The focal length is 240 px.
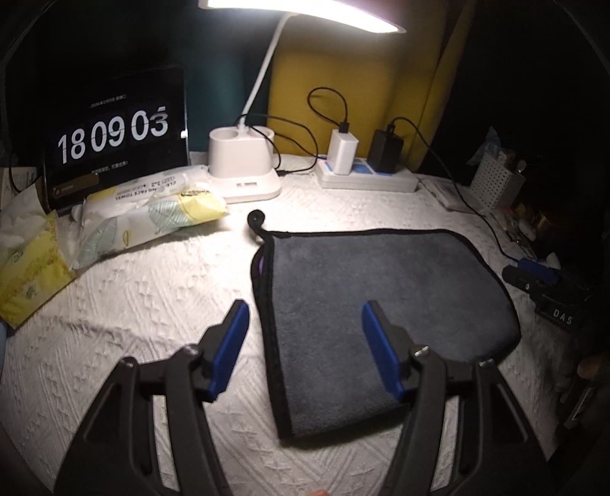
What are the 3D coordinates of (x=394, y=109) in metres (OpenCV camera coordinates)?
(0.158, -0.238, 0.335)

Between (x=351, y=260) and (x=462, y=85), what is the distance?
0.439 m

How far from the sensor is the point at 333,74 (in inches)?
11.23

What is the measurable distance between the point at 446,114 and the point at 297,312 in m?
0.473

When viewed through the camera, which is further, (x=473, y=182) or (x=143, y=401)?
(x=473, y=182)

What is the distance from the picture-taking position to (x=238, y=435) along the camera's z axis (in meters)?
0.115

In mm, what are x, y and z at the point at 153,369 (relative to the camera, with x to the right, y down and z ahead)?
(-57, 47, 66)

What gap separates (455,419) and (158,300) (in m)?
0.287

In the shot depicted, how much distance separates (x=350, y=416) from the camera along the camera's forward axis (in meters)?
0.122

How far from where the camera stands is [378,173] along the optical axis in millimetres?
363

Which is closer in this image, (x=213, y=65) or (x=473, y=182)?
(x=213, y=65)

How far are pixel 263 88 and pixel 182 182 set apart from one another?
7.97 inches

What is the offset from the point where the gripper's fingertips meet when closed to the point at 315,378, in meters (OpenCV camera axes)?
(0.008, 0.056, 0.012)

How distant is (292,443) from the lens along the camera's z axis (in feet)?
0.386

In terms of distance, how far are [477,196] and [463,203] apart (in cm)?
13.3

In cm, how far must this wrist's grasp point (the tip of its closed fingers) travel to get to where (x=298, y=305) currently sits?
6.0

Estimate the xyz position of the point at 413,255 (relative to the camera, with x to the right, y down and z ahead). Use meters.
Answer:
(0.131, 0.011, 0.258)

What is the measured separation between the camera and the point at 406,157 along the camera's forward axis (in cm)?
41.6

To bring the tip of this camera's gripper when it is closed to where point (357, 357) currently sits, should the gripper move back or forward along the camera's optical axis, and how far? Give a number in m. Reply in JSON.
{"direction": "forward", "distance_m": 0.029}

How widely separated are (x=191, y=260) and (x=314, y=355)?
0.146 metres

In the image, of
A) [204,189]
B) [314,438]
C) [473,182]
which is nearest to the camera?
[314,438]

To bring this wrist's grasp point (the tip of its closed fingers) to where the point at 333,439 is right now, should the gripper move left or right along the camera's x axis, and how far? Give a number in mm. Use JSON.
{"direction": "right", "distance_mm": 21}

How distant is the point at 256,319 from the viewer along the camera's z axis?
7.23 inches

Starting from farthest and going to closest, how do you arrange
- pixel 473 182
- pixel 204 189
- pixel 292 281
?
pixel 473 182 → pixel 204 189 → pixel 292 281

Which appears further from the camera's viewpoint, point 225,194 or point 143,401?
point 225,194

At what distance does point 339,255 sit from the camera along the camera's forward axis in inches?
9.56

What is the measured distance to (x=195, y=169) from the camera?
0.880 ft
